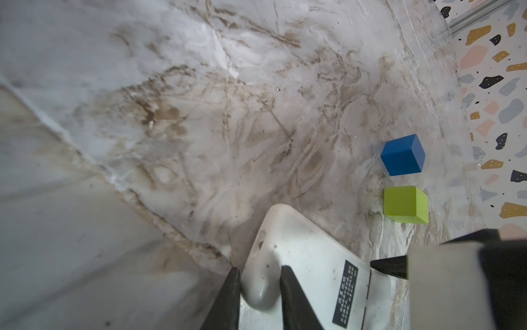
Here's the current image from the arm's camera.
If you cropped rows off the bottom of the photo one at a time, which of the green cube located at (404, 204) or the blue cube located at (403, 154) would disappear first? the green cube
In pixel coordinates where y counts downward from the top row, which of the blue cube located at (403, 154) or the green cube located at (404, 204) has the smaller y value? the blue cube
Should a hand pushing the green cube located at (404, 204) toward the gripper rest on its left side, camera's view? no
